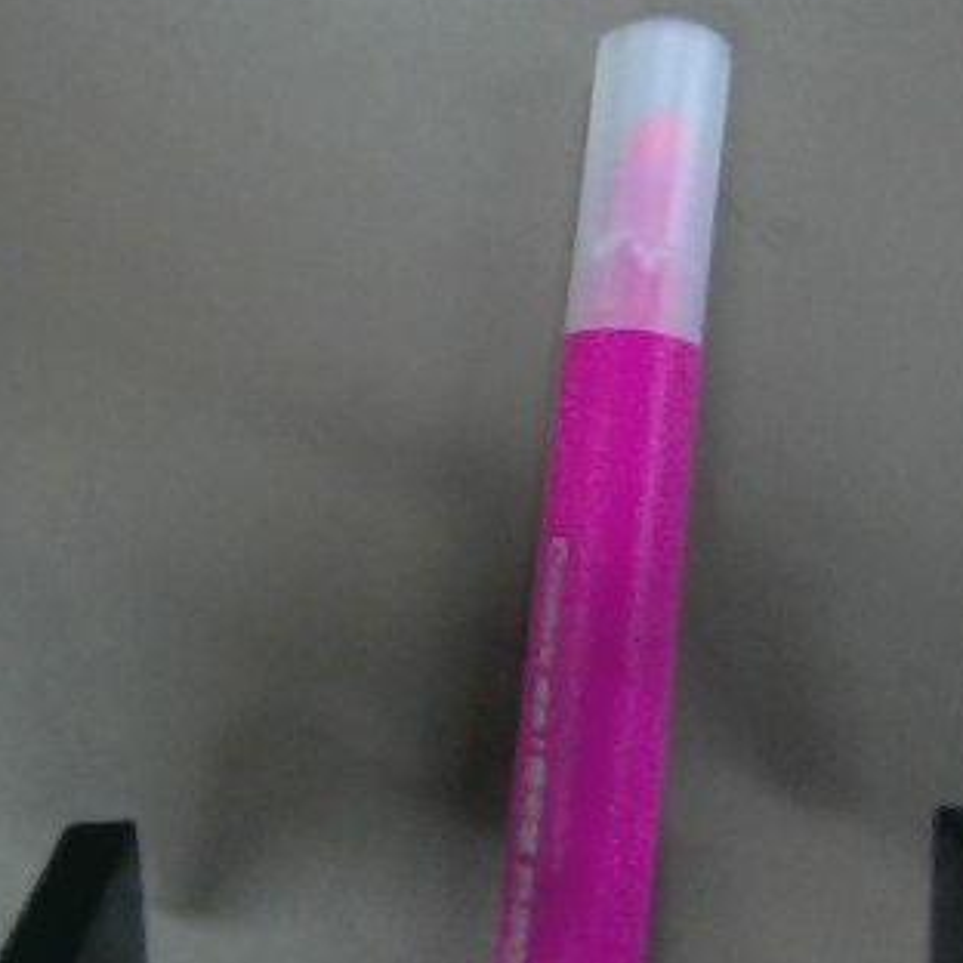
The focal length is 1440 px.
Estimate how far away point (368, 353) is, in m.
0.17
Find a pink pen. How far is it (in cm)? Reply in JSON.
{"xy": [584, 816], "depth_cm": 15.0}
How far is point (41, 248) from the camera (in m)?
0.17
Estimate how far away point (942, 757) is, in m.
0.16
